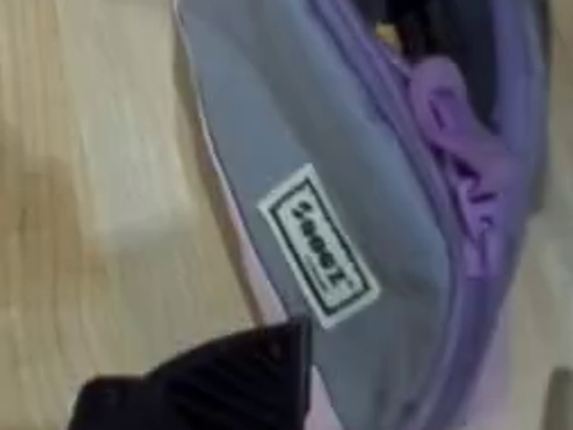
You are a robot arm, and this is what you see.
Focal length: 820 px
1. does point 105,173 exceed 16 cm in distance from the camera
Yep.
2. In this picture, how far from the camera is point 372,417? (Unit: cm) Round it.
About 22 cm.
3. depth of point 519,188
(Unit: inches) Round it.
7 in from the camera.
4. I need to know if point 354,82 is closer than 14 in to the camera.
Yep.
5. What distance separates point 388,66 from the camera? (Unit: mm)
The camera is 187 mm from point 388,66.
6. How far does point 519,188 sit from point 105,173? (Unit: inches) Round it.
My estimate is 6 in.
